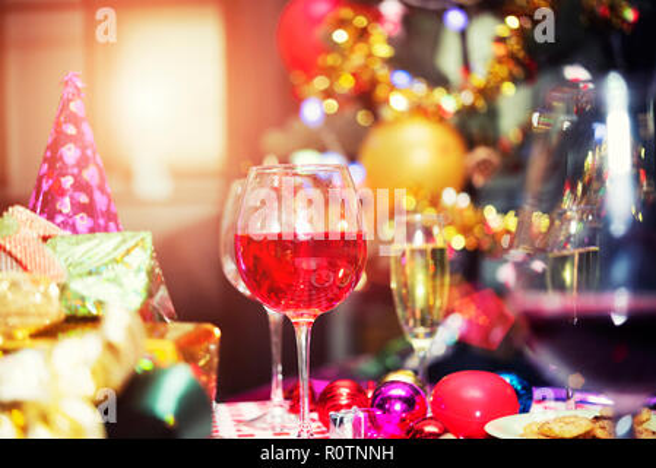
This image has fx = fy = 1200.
Looking at the picture, what's the actual width of the pink ornament ball located at [398, 407]?
51 mm
What's the minimum gripper opening that fits around the red ornament ball located at [472, 401]?
80 mm
Determine the distance from the pink ornament ball located at [398, 407] to the gift box located at [104, 271].
308 mm
